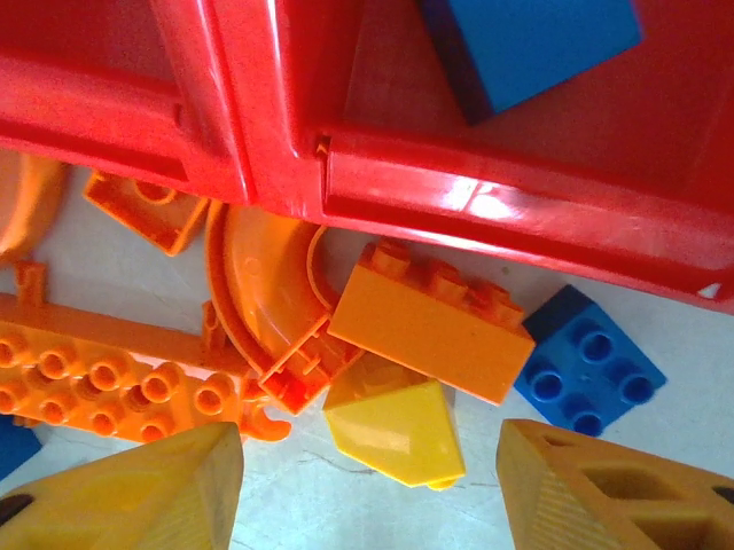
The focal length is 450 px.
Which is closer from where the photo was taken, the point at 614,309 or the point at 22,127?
the point at 22,127

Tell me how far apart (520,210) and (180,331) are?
4.54 inches

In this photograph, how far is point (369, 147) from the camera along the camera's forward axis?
8.4cm

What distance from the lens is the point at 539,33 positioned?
0.088 metres

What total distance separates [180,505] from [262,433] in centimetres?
8.0

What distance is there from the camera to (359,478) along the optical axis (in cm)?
15.8

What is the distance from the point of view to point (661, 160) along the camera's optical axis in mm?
121

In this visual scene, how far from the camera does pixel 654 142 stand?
0.394ft

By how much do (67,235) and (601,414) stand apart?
0.171m

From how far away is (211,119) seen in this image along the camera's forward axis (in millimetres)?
82

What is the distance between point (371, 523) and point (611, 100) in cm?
15.7

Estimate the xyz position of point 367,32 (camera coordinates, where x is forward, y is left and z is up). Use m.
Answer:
(0.119, -0.002, 0.065)

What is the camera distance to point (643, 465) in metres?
0.070

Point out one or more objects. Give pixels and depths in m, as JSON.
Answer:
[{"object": "yellow sloped plastic brick", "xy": [396, 418], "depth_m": 0.116}, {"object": "orange rectangular brick", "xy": [431, 327], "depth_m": 0.110}, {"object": "blue plastic brick", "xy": [528, 40], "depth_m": 0.089}]

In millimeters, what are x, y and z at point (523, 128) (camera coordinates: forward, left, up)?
(122, -44, 40)

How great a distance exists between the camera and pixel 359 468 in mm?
157

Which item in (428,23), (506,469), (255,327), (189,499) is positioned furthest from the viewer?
(255,327)

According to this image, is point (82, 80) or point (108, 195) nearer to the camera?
point (82, 80)
